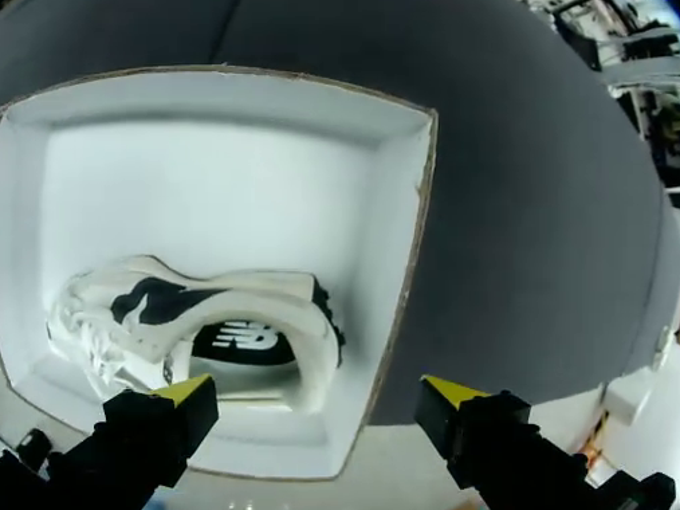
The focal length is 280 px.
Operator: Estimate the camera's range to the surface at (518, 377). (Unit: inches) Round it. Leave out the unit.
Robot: 14
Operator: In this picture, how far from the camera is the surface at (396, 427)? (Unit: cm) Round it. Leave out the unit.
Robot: 31
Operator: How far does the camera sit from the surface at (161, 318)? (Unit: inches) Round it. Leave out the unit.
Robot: 6
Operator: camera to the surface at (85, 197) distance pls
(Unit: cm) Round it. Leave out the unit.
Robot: 20
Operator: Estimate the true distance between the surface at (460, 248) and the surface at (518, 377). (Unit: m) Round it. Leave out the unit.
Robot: 0.25
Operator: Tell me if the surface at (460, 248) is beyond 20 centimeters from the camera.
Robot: yes
